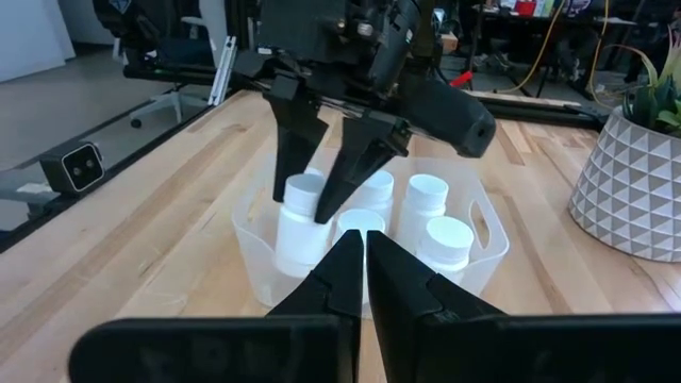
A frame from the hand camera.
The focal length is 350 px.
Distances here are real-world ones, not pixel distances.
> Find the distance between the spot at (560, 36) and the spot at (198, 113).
Looks like 433.5 cm.
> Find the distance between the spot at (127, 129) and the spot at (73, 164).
Looks like 249.3 cm.
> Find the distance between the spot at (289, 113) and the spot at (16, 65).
Looks like 443.4 cm.
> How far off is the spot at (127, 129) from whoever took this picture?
Maybe 249.1 cm.
